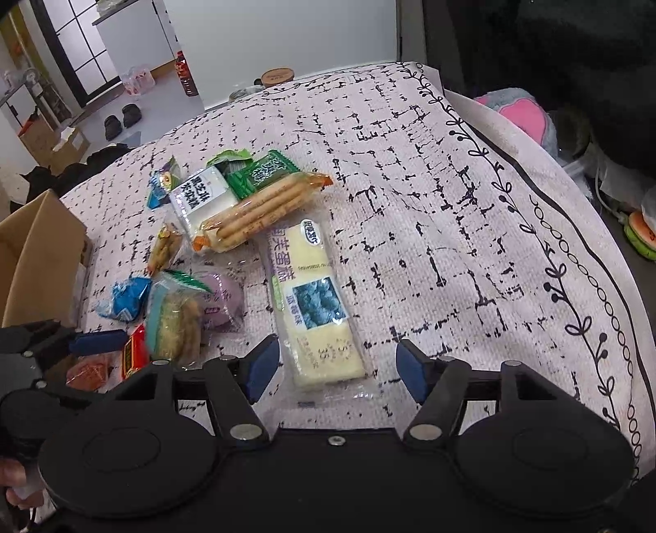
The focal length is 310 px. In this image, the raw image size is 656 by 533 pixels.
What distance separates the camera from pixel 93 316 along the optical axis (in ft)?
0.759

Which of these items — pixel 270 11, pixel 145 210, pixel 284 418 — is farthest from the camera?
pixel 270 11

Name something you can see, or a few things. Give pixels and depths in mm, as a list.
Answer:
- orange biscuit-stick pack [263,209]: 203 mm
- pink plush [521,115]: 221 mm

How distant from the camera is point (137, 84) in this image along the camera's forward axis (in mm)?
1562

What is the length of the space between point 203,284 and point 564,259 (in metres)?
0.247

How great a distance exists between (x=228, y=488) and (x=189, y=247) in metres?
0.240

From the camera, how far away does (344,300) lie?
0.682 feet

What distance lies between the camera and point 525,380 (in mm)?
75

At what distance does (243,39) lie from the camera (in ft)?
3.138

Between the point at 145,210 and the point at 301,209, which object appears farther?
the point at 145,210

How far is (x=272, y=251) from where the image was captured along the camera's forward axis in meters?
0.201

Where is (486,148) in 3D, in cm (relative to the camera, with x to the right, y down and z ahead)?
(12.2, -9.9, 21.5)

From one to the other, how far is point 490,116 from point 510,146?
40 mm

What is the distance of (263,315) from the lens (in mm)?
211

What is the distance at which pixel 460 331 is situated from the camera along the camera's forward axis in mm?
174

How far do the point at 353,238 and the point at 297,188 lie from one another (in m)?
0.054

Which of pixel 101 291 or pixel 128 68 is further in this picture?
pixel 128 68

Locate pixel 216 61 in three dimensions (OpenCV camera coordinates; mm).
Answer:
(-516, -887, 1004)
